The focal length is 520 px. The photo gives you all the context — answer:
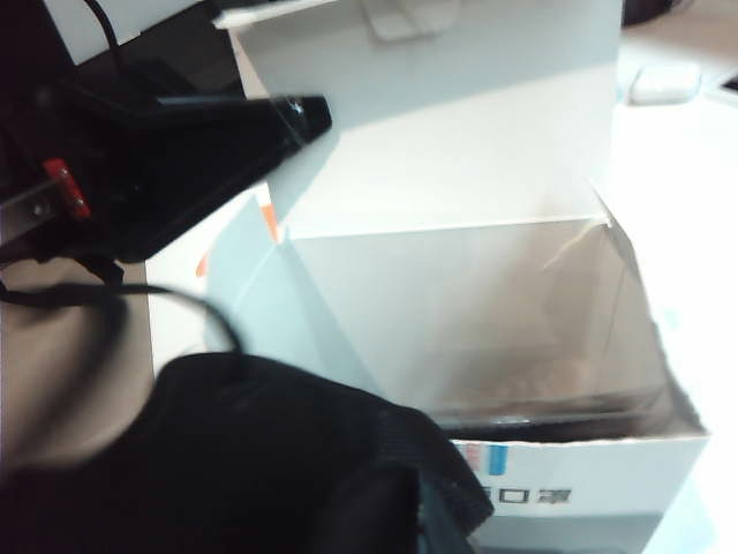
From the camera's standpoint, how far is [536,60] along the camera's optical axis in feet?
0.539

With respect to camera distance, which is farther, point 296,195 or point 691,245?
point 691,245

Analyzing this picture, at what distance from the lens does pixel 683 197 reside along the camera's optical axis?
394mm

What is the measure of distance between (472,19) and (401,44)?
0.073ft

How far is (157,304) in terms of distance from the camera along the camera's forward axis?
1.788ft

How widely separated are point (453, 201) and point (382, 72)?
54mm

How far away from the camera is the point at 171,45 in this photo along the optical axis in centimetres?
222.4

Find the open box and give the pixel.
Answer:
(483,311)

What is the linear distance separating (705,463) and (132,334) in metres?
0.492

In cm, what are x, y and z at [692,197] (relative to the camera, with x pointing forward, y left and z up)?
(39.1, -23.5, 5.7)

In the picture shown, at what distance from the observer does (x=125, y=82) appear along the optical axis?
181 millimetres

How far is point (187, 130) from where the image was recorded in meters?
0.176

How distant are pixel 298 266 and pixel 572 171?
11.3cm

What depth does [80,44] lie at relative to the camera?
1.946m

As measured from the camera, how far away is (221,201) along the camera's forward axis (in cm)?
18.2

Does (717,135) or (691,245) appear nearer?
(691,245)

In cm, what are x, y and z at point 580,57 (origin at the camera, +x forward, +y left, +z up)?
(16.2, -6.3, 6.7)

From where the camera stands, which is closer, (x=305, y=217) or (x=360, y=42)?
(x=360, y=42)
